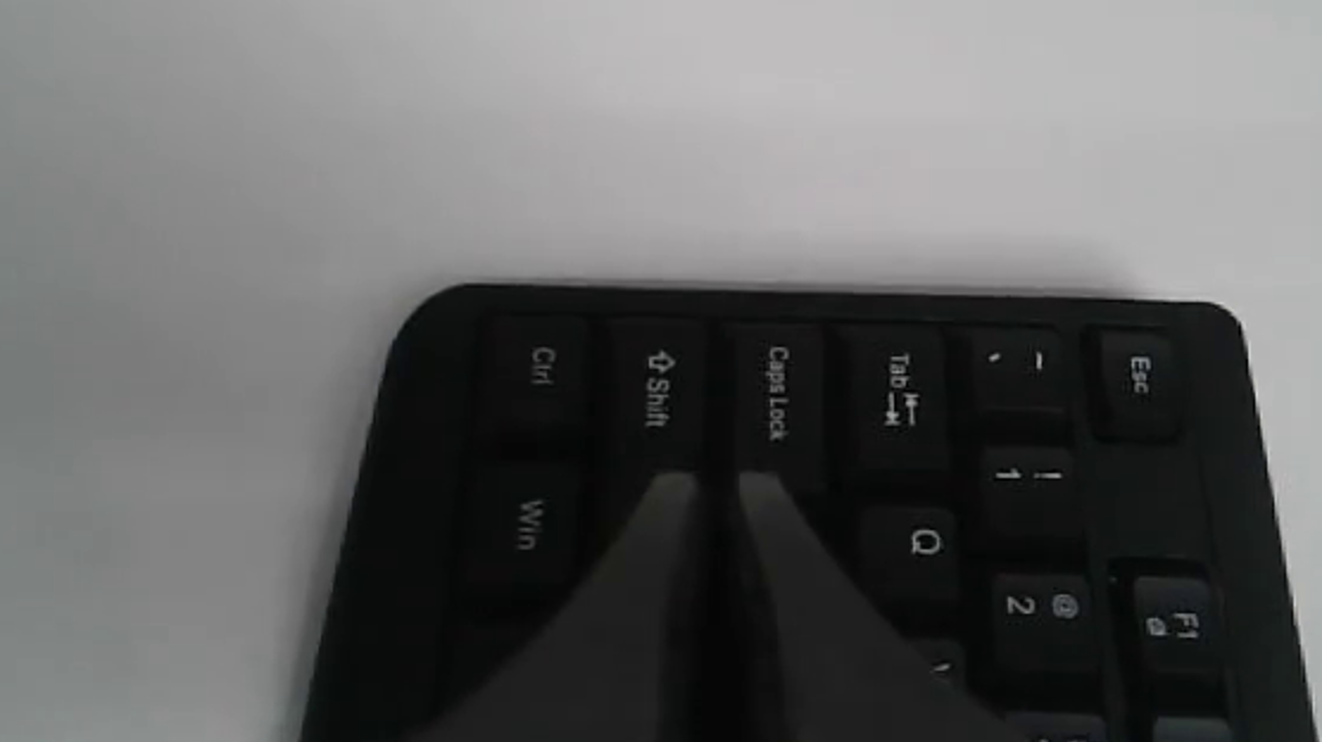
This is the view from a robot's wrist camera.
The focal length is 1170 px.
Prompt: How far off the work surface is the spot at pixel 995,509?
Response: 2.2 centimeters

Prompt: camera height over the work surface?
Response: 19.3 centimeters

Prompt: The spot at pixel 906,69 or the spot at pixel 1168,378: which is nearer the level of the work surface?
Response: the spot at pixel 906,69

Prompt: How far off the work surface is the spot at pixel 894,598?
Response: 2.1 centimeters

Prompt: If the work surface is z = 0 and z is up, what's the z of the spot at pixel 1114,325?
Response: 1.9 centimeters

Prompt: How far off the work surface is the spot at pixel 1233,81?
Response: 0.0 centimeters

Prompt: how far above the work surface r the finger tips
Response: 6.9 centimeters

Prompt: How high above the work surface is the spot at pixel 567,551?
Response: 1.9 centimeters

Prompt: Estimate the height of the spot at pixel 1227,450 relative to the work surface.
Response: 1.9 centimeters

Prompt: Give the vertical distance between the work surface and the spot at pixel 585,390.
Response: 1.8 centimeters

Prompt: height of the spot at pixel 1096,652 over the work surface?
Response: 2.2 centimeters

